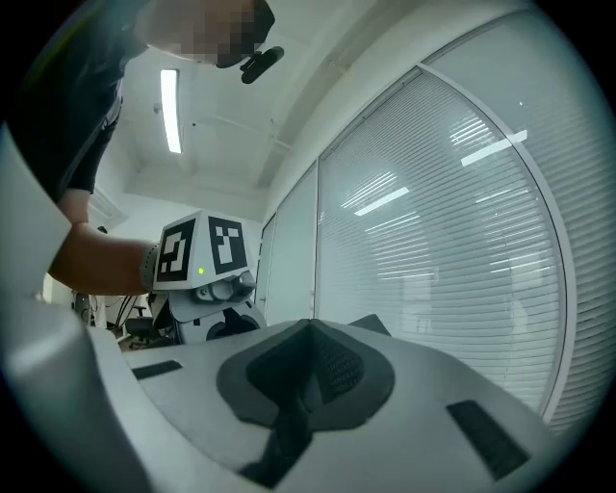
- Could you tell me how far apart the spot at pixel (192,208) and the spot at pixel (272,163) really are? A rough figure will do.
- 1.8 metres.
- How far apart are the spot at pixel (201,266) and the spot at pixel (326,263) in real space, point to point? A rough figure will do.
- 0.8 metres.
- How far is the spot at pixel (255,272) from me, looking through this camera? A rough figure will do.
- 2.6 metres.
- Estimate, in the real 3D scene, the distance from the spot at pixel (333,168) to the spot at pixel (316,128). A rough figure will do.
- 0.9 metres.
- How far away does the spot at pixel (333,168) sit from the point where this was shot? A rough figure will do.
- 1.0 metres.
- The spot at pixel (272,163) or the spot at pixel (316,128): which one is farther away from the camera?
- The spot at pixel (272,163).
